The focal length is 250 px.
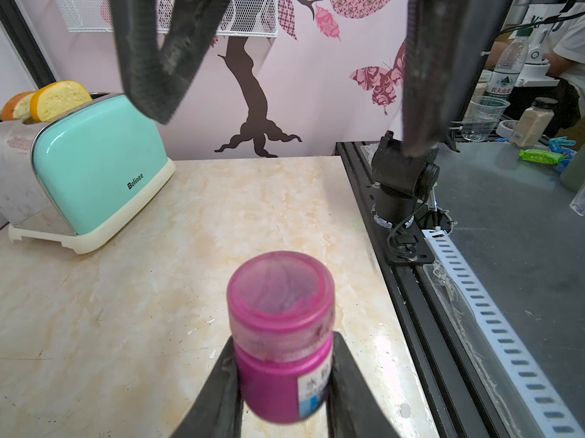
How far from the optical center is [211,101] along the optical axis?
63.0 centimetres

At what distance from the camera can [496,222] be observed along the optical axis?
18.34 inches

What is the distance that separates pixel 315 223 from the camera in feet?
1.525

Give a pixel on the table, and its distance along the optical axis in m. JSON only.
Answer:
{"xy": [116, 303], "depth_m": 0.340}

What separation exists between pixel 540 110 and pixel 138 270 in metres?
0.954

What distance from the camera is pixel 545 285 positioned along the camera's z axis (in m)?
0.369

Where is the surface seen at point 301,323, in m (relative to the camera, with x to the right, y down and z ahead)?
(0.002, 0.025, 0.065)

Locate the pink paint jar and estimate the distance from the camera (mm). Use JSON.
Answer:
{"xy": [281, 364], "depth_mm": 68}

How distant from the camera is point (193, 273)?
380mm

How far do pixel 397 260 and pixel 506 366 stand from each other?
0.513ft

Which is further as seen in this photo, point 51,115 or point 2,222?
point 2,222

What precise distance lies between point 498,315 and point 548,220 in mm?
264

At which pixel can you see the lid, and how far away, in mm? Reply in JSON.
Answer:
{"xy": [279, 292], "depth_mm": 74}

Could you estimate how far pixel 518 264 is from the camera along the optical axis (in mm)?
396

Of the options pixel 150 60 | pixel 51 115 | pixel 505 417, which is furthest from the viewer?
pixel 51 115

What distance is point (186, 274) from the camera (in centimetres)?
37.9

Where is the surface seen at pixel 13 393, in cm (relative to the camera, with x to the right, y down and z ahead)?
(-30.7, 17.9, 26.1)

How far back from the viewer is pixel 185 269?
0.383m

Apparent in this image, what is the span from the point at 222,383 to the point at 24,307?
459 millimetres

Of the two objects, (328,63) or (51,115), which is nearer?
(51,115)
